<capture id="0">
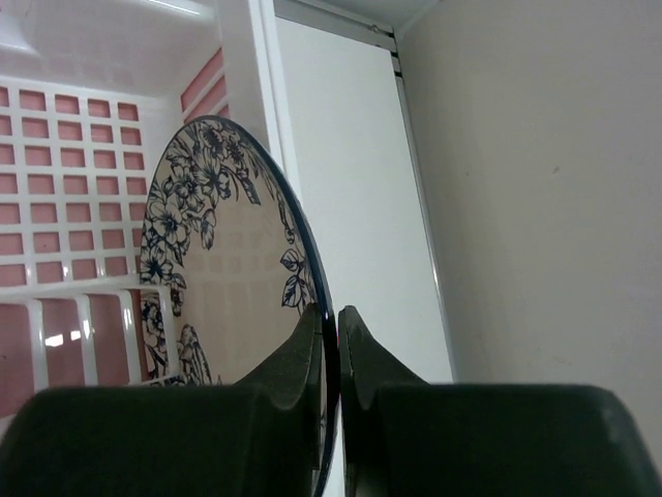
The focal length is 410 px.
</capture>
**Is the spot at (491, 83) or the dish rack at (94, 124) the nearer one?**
The dish rack at (94, 124) sits closer.

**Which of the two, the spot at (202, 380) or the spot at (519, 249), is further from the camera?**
The spot at (519, 249) is deeper.

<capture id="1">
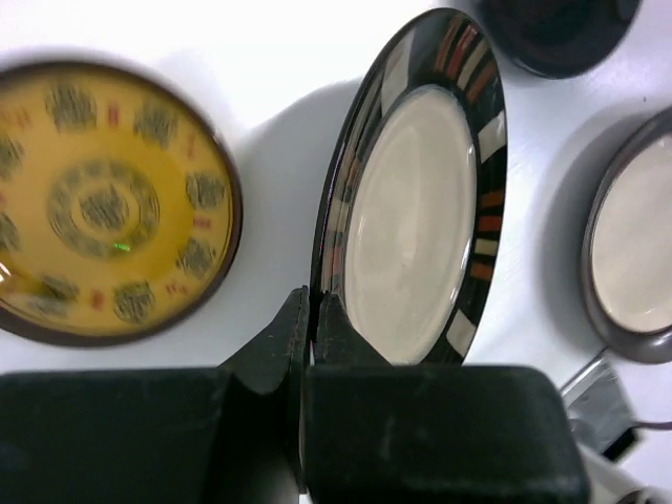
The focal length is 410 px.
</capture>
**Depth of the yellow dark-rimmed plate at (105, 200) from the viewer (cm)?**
The camera is 22.4 cm from the yellow dark-rimmed plate at (105, 200).

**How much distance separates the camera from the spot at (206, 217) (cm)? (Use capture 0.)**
23.2 cm.

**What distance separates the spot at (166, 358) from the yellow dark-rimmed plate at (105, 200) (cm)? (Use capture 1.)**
Estimated: 10.2 cm.

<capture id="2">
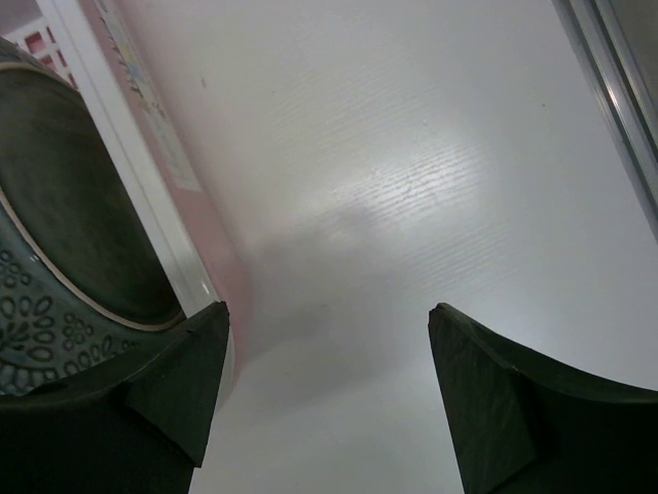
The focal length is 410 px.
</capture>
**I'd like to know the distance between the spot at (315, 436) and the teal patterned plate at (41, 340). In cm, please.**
24.8 cm

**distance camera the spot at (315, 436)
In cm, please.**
It's roughly 33.8 cm from the lens.

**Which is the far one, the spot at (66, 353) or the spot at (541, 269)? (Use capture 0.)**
That's the spot at (541, 269).

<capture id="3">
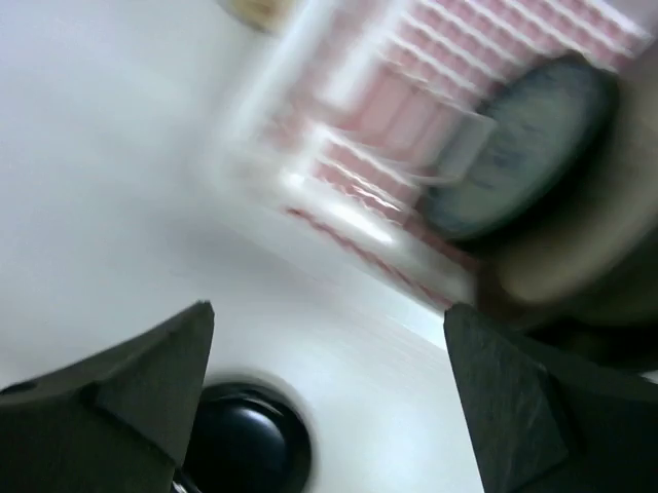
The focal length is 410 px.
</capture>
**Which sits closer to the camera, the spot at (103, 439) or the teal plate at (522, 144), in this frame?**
The spot at (103, 439).

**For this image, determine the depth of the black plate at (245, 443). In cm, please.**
About 36.7 cm.

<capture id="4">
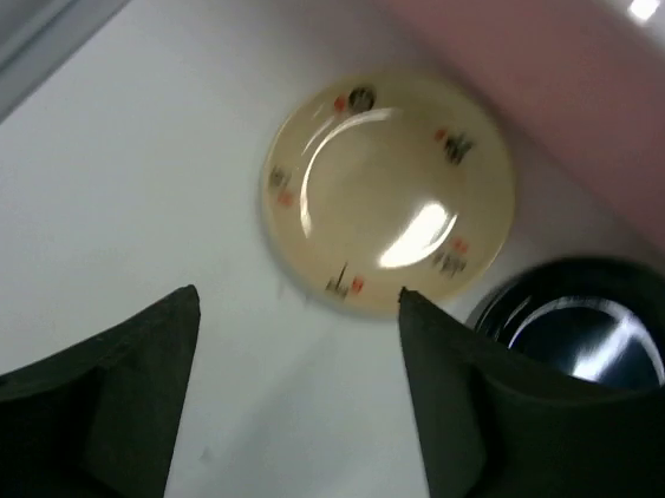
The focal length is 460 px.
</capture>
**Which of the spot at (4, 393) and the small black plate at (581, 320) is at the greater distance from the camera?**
The small black plate at (581, 320) is the farther one.

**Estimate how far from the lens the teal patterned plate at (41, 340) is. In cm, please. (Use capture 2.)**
The teal patterned plate at (41, 340) sits about 14.1 cm away.

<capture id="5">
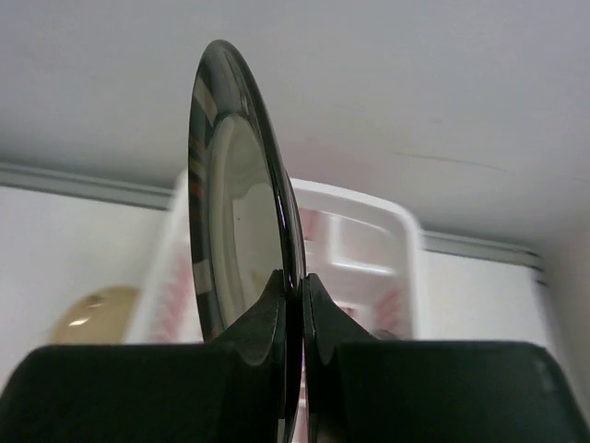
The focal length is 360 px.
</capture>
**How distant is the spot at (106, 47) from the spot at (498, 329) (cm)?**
I get 68.7 cm.

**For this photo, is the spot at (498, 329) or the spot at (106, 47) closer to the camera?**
Going with the spot at (106, 47).

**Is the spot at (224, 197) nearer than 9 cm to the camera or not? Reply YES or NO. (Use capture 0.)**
NO

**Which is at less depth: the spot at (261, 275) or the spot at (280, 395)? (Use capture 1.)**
Looks like the spot at (280, 395).

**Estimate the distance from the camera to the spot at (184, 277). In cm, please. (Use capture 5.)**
Its depth is about 44.6 cm.

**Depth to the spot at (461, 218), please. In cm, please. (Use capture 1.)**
Roughly 27.6 cm.

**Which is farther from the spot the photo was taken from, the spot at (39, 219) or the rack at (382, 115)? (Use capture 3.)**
The spot at (39, 219) sits farther back.

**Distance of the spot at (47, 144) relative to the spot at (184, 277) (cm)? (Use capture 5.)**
About 36.8 cm apart.

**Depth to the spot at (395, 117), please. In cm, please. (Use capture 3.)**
Its depth is about 30.7 cm.

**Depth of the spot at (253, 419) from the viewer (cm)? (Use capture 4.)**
Its depth is about 27.8 cm.

